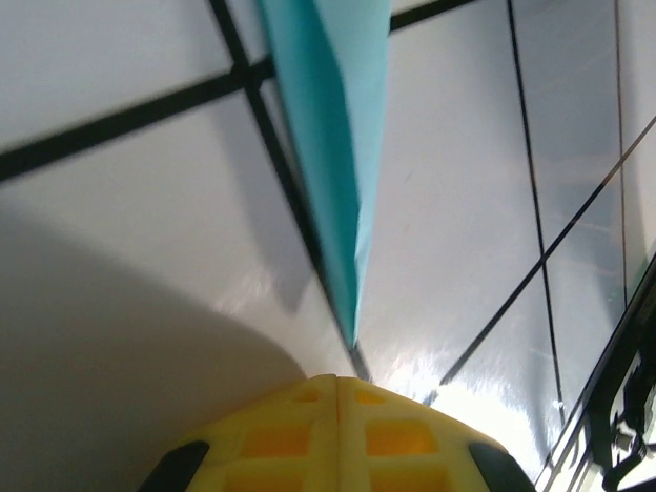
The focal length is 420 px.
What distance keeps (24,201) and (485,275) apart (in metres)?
0.12

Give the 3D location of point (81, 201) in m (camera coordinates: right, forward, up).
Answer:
(-0.035, 0.059, 0.006)

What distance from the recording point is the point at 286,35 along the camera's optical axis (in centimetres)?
7.7

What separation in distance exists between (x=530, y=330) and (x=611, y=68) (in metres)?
0.13

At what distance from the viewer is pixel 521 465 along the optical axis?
17.8 cm

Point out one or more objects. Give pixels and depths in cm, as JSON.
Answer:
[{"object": "plane", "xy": [328, 119], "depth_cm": 8.4}]

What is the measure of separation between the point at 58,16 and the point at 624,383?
30.2cm

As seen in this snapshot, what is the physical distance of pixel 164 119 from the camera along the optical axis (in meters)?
0.07

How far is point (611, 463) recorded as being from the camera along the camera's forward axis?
245mm

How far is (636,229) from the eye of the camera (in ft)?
0.84

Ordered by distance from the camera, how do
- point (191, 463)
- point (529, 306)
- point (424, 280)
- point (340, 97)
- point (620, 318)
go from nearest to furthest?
1. point (191, 463)
2. point (340, 97)
3. point (424, 280)
4. point (529, 306)
5. point (620, 318)

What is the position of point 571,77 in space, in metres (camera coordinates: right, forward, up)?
(0.097, 0.165, 0.067)

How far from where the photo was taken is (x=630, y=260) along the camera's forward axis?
254mm

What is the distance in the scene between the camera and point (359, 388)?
8.4 centimetres

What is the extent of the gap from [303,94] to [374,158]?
2.3 centimetres

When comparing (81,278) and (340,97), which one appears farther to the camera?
(340,97)

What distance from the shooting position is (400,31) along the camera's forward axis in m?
0.10

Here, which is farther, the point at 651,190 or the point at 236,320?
the point at 651,190
